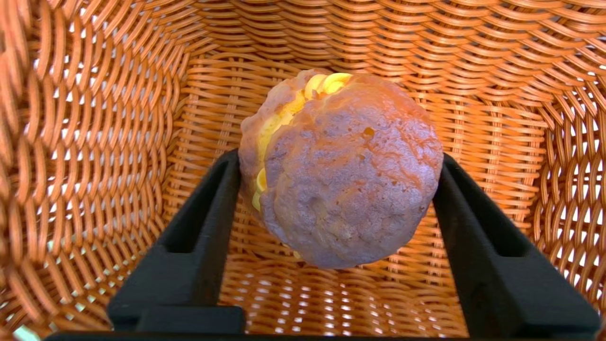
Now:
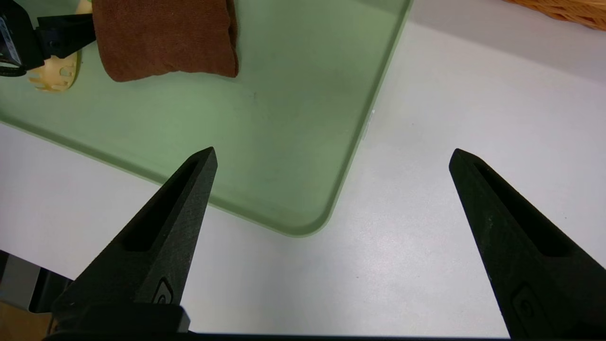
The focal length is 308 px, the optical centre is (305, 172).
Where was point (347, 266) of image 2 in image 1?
out of view
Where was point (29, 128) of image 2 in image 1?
out of view
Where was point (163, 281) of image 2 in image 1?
on the gripper
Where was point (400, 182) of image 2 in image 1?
out of view
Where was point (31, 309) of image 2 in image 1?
out of view
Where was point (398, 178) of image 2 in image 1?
out of view
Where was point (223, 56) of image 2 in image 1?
out of view
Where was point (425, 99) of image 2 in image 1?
out of view
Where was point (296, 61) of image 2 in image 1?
out of view
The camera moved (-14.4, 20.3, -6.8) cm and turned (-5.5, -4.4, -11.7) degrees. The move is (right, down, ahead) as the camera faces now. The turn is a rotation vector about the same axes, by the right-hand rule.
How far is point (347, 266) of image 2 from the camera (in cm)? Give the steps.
Same point in image 1: out of view, so can't triangulate
Depth ≈ 30.4 cm
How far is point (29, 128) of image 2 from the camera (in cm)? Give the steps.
Same point in image 1: out of view, so can't triangulate
Depth ≈ 32.2 cm
